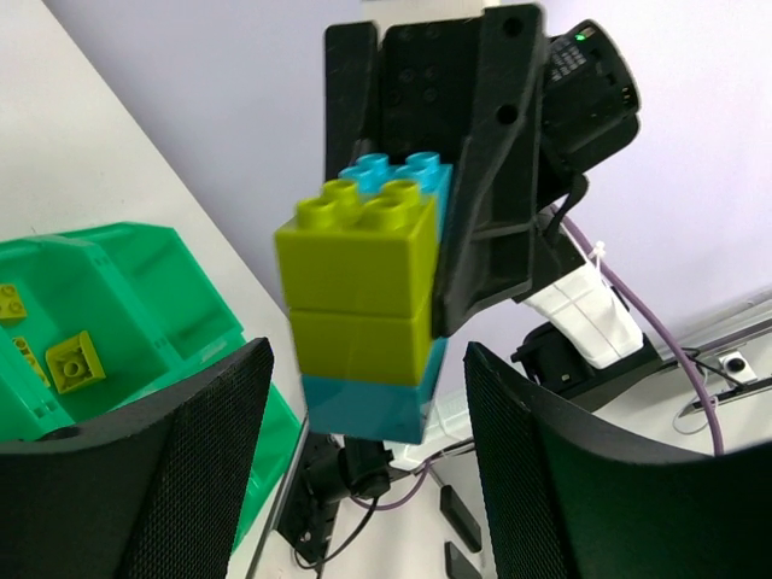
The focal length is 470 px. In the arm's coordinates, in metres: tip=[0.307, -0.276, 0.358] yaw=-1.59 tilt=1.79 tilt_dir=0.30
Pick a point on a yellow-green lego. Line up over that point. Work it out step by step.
Yellow-green lego: at (74, 362)
Where the gripper would land: (365, 348)
Gap right in the image ≈ -0.019 m
Gap up in the image ≈ 0.202 m, after correcting for the viewing angle (in raw pixels, the point is below the landing spot)
Image right, in the arm's axes = (cos(yaw), sin(yaw)) = (cos(-1.59), sin(-1.59)) = (-0.019, -1.000)
Image up, in the arm's axes = (-sin(yaw), cos(yaw)) = (1.000, -0.019)
Move = gap right × image right + gap up × image up = -0.019 × (-0.019, -1.000) + 0.202 × (1.000, -0.019) = (0.202, 0.015) m
Goal = tip + move = (0.307, -0.276) + (0.202, 0.015) = (0.509, -0.261) m
Length of the move = √(0.202² + 0.015²) = 0.203 m
Lined up to begin with (within 0.02 m)? 0.203 ≥ 0.02, so no
